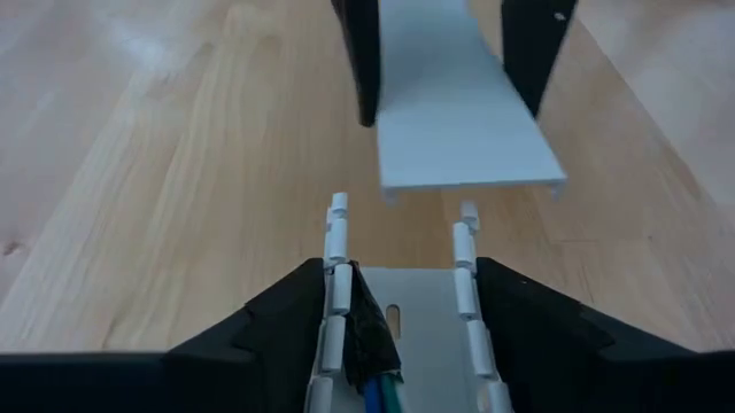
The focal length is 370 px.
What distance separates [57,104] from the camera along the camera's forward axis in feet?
0.66

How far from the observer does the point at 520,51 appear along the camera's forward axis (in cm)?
12.6

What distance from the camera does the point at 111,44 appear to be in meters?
0.24

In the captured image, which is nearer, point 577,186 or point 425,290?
point 425,290

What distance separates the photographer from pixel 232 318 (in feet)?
0.23

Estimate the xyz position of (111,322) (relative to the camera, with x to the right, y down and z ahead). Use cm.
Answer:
(-9.3, 4.1, 13.2)

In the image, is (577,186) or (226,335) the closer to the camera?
(226,335)

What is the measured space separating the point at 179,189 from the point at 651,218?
0.21 m

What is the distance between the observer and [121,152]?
18.1 centimetres

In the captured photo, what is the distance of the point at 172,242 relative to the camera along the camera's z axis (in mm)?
152

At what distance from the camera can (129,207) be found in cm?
16.2

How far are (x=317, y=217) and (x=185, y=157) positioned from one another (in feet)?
0.25

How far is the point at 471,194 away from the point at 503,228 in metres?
0.02

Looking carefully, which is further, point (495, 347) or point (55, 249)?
point (55, 249)

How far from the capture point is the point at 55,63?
22.2 cm

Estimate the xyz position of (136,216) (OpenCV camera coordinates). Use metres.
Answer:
(-0.101, 0.003, 0.159)

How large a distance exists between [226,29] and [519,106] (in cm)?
21.2

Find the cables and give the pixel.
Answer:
(370,356)
